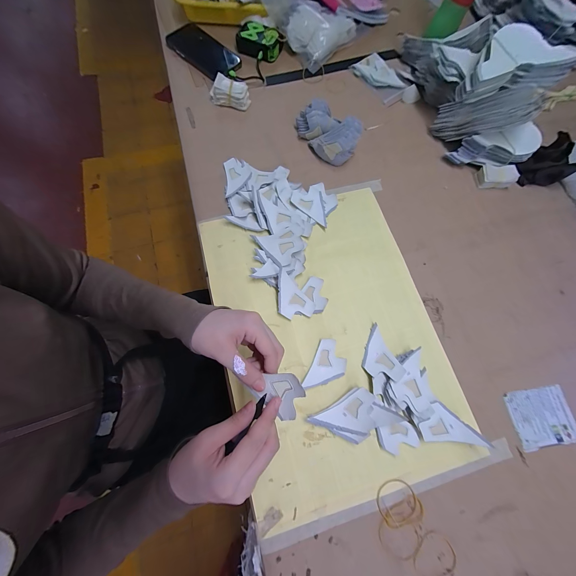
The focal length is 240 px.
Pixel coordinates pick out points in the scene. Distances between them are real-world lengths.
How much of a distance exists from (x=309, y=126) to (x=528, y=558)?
0.688 metres

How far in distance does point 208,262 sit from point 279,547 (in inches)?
15.14

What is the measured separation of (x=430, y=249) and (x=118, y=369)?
0.535 meters

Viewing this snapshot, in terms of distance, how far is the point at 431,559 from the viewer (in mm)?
289

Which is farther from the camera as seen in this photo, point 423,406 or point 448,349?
point 448,349

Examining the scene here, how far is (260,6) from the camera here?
499 millimetres

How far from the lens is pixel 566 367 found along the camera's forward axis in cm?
36.0

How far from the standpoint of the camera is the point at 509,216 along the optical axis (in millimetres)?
433

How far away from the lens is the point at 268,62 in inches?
20.34

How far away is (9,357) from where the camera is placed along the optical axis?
0.193 meters

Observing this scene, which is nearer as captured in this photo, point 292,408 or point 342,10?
point 292,408

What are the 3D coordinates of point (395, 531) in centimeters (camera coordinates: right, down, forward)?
(13.0, 29.5, 29.6)

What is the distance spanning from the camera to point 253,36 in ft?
1.654

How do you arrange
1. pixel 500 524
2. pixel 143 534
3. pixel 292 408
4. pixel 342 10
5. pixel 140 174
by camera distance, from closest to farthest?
pixel 292 408, pixel 143 534, pixel 500 524, pixel 342 10, pixel 140 174

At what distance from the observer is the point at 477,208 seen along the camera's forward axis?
1.433 feet

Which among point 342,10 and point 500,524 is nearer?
point 500,524

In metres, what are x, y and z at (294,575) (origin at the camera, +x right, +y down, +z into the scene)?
(0.008, 0.334, 0.283)

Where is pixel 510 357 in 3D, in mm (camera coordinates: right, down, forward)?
(329, 103, 360)

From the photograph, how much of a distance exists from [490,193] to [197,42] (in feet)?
2.210

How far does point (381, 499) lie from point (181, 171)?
4.448ft

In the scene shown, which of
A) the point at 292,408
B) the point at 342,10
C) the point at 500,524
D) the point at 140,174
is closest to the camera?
the point at 292,408

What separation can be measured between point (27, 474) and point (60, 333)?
114 millimetres

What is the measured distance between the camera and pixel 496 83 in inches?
15.83
